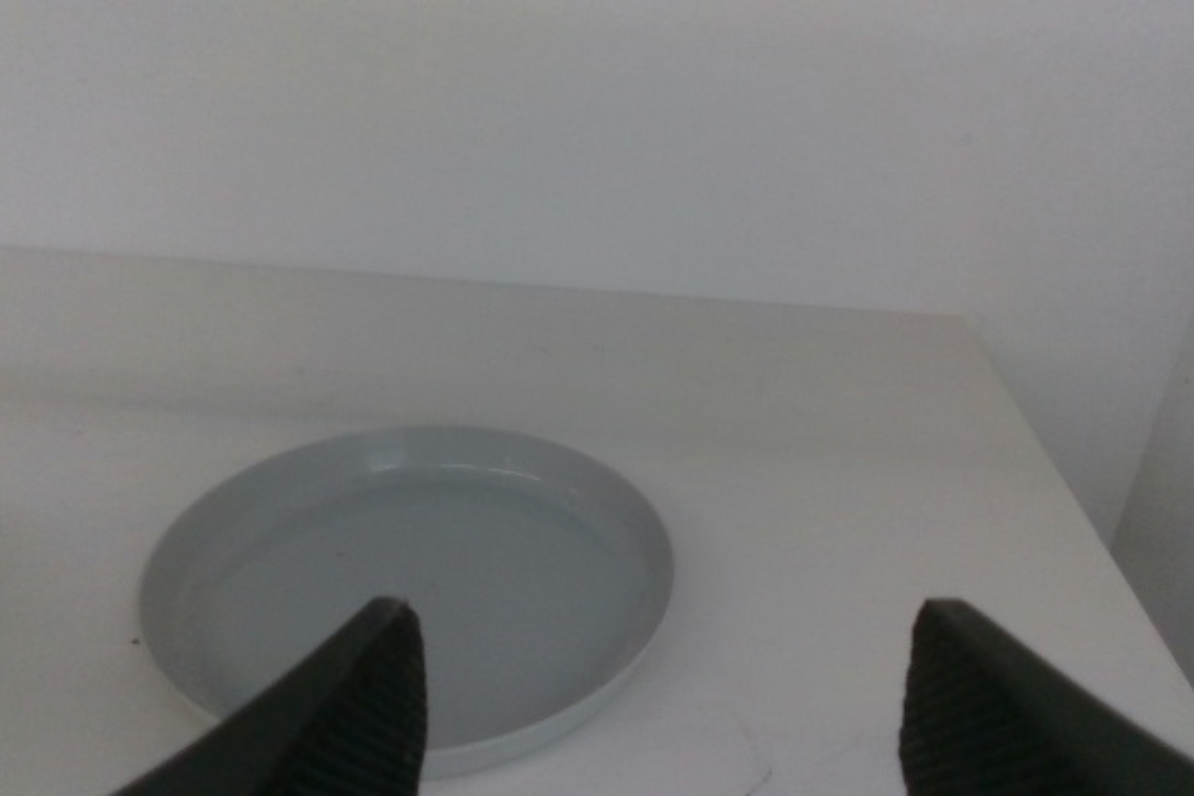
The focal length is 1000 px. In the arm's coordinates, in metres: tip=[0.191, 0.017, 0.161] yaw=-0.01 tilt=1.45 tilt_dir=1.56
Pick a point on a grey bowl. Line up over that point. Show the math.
Grey bowl: pixel (410, 580)
Spot straight below the gripper: below the image
Error right in the image ≈ -0.080 m
Error up in the image ≈ 0.219 m
Image right, in the arm's axes = (cos(yaw), sin(yaw)) = (cos(-0.01), sin(-0.01)) = (1.000, -0.010)
Image up, in the arm's axes = (-sin(yaw), cos(yaw)) = (0.010, 1.000)
Move = error right × image right + error up × image up = -0.080 × (1.000, -0.010) + 0.219 × (0.010, 1.000) = (-0.078, 0.220) m
New position = tip + move = (0.191, 0.017) + (-0.078, 0.220) = (0.113, 0.237) m
Distance to move = √((-0.078)² + 0.220²) = 0.233 m
Lined up before moving (within 0.02 m)? 0.233 ≥ 0.02, so no
